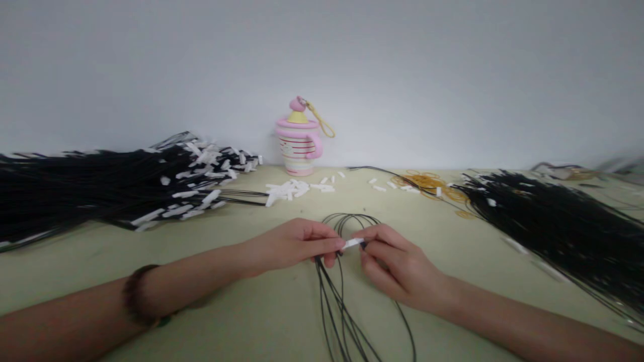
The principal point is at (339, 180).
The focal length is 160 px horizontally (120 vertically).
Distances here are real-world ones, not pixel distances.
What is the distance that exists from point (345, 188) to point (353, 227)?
0.435 ft

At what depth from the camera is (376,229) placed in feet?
0.615

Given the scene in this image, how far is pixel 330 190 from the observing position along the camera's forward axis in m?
0.364

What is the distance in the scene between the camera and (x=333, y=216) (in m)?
0.288

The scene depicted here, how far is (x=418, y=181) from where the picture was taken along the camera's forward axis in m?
0.452

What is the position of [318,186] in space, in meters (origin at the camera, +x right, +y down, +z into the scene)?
(-0.048, 0.018, 0.371)

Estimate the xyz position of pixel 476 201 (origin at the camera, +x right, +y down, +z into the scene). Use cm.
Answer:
(32.4, 6.7, 37.9)

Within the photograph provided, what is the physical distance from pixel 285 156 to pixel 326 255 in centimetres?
28.9

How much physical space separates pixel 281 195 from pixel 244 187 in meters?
0.085

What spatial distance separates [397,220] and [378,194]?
0.096 metres

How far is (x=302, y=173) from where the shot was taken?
40.7 cm

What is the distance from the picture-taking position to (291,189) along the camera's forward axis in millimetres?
349

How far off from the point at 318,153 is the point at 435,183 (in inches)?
13.60

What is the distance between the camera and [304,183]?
0.376 m

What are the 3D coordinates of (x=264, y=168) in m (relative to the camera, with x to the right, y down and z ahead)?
(-0.208, -0.045, 0.443)

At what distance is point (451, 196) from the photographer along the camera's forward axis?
392 millimetres

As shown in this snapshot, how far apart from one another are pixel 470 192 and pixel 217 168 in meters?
0.622

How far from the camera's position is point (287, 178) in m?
0.389
